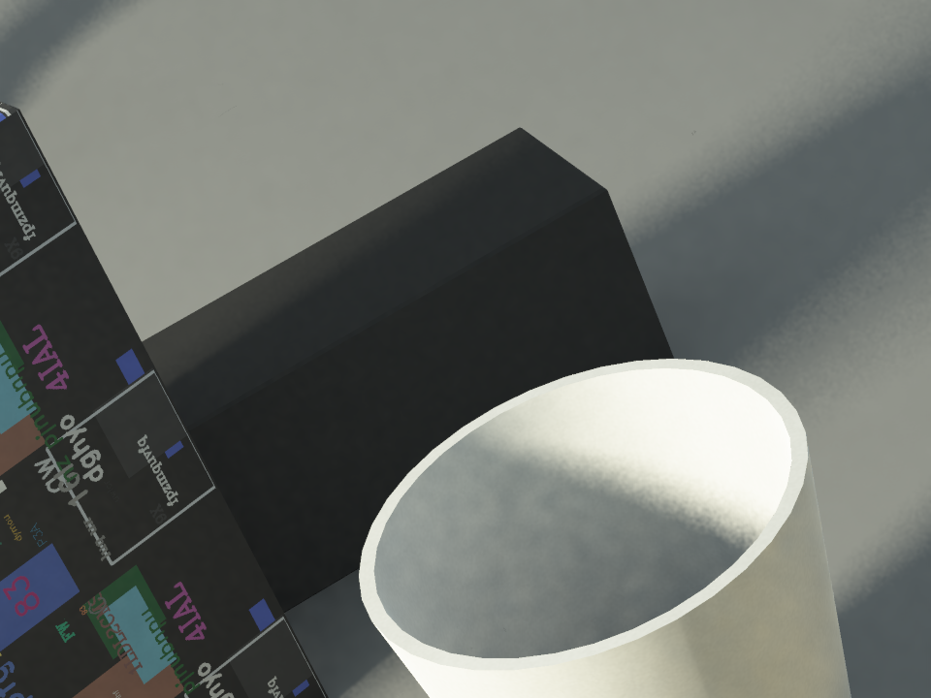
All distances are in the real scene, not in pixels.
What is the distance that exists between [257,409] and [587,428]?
0.119 m

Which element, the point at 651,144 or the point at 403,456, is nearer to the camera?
the point at 403,456

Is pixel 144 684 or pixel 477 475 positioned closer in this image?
pixel 477 475

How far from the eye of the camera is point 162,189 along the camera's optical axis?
853 mm

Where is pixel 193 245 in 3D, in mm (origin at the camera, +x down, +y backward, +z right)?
(-32, -812, -84)

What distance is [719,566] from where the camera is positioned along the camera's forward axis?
1.717 ft

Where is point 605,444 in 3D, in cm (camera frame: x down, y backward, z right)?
(1.9, -51.8, 2.7)

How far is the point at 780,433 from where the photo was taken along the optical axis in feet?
1.585

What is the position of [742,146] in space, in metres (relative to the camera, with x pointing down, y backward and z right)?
(-0.057, -0.739, 0.077)

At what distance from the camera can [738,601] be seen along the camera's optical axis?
1.472ft

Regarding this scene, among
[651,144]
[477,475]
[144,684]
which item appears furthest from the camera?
[651,144]

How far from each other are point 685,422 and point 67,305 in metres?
0.128

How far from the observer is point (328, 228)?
2.589 feet

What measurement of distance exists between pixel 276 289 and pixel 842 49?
0.208 m

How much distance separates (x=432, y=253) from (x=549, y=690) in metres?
0.200

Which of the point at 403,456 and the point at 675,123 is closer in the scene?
the point at 403,456

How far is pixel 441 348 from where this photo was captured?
0.625 m

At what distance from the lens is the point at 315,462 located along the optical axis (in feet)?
2.044

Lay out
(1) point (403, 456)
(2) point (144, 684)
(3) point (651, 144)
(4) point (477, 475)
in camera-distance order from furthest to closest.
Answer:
(3) point (651, 144)
(1) point (403, 456)
(2) point (144, 684)
(4) point (477, 475)

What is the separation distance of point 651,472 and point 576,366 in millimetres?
126

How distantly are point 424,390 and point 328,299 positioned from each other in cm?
3.2

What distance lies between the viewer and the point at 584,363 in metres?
0.643

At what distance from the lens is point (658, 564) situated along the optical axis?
1.732 ft
